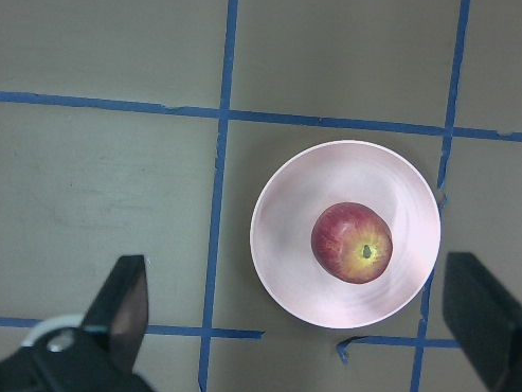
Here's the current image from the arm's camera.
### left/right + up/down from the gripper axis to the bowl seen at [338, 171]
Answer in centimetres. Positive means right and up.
[+6.4, -6.0]

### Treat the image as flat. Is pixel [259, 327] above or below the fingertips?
Below.

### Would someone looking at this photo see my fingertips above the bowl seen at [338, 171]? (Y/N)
N.

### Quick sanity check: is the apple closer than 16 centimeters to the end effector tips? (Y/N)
N.

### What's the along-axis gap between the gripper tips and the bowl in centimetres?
35.6

